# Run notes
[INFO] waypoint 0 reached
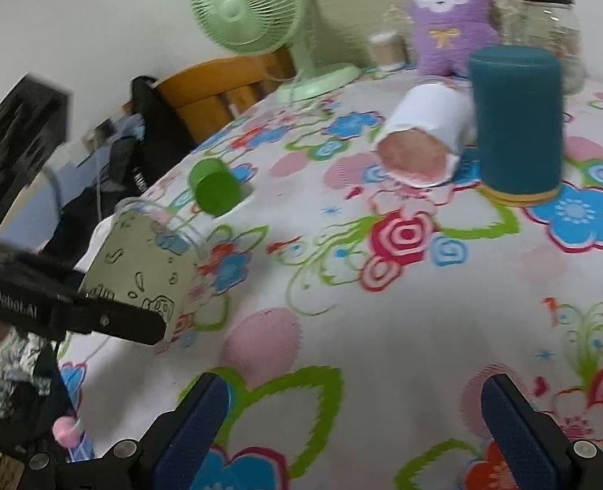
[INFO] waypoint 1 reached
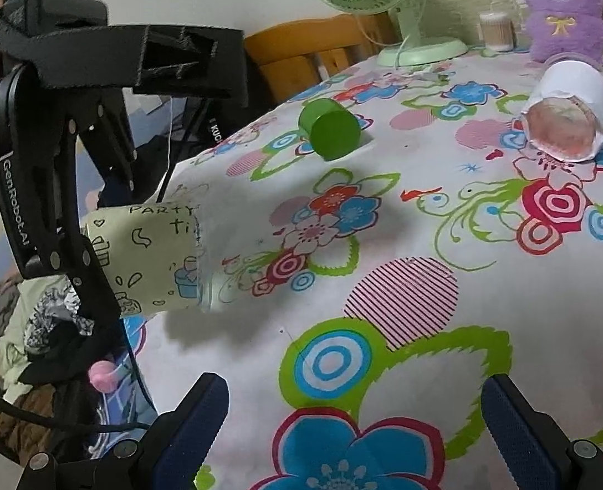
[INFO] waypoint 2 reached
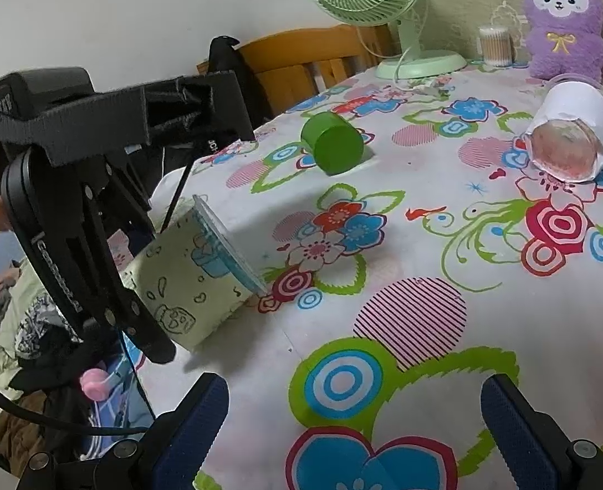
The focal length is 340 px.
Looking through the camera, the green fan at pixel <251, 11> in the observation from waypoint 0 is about four hundred fifty millimetres away.
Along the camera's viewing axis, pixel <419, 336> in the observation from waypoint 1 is one hundred forty-eight millimetres out.
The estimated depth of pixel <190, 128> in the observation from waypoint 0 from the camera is one thousand one hundred ten millimetres.
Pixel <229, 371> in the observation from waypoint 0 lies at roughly one hundred ninety-nine millimetres from the camera.
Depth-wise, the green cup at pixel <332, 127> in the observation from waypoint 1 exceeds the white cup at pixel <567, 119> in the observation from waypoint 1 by one hundred twenty-four millimetres.
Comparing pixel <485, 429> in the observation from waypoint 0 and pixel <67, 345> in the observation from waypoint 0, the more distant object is pixel <67, 345> in the observation from waypoint 0.
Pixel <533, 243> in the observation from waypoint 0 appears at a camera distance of one hundred seventy-seven millimetres.
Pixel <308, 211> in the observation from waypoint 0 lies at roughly two hundred ninety-two millimetres from the camera.
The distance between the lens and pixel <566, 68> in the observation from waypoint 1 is one hundred seventy-five millimetres.
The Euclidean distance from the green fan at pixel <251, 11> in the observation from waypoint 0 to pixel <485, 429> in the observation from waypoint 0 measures five hundred eighty-eight millimetres.
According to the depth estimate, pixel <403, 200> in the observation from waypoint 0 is two hundred fifty-five millimetres from the camera.
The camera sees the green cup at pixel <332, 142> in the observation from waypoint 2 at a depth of two hundred ninety-nine millimetres.
